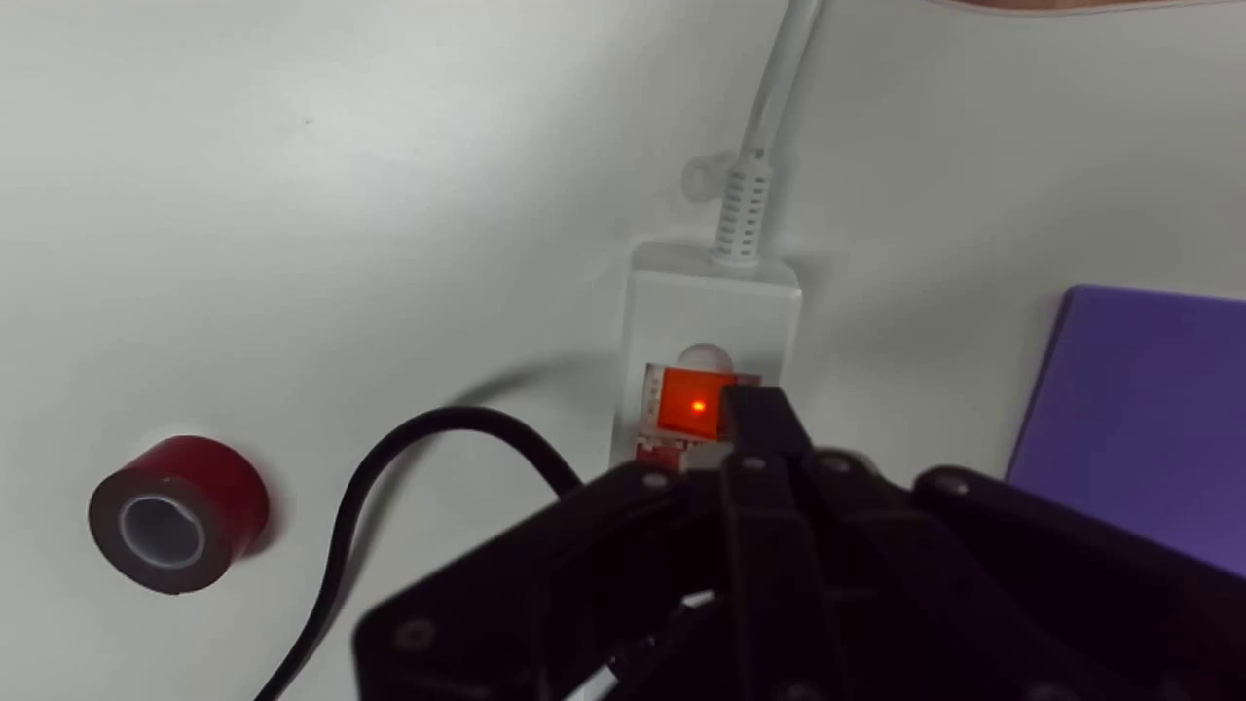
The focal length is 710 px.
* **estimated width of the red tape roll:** 5.7 cm
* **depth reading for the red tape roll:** 24.6 cm
